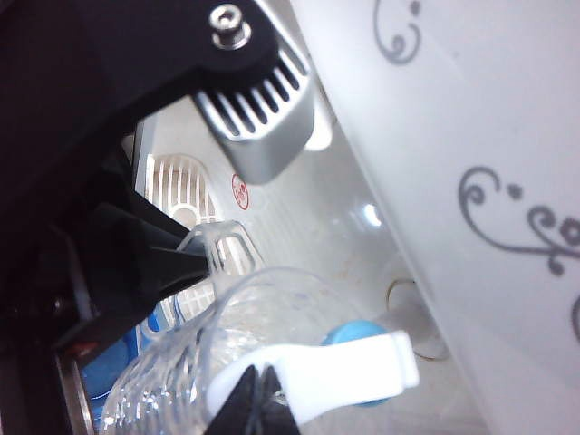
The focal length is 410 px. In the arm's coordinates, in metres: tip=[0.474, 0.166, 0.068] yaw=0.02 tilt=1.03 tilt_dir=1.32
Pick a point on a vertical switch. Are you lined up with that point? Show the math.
Vertical switch: at (340, 372)
Going straight down, the gripper lands at: (256, 376)
Error right in the image ≈ 0.020 m
Error up in the image ≈ 0.002 m
Image right, in the arm's axes = (cos(yaw), sin(yaw)) = (cos(0.02), sin(0.02)) = (1.000, 0.020)
Image up, in the arm's axes = (-sin(yaw), cos(yaw)) = (-0.020, 1.000)
Move = error right × image right + error up × image up = 0.020 × (1.000, 0.020) + 0.002 × (-0.020, 1.000) = (0.020, 0.002) m
Goal = tip + move = (0.474, 0.166) + (0.020, 0.002) = (0.494, 0.168) m
Length of the move = √(0.020² + 0.002²) = 0.02010 m
Lined up (within 0.02 m)? 0.02010 ≥ 0.02, so no
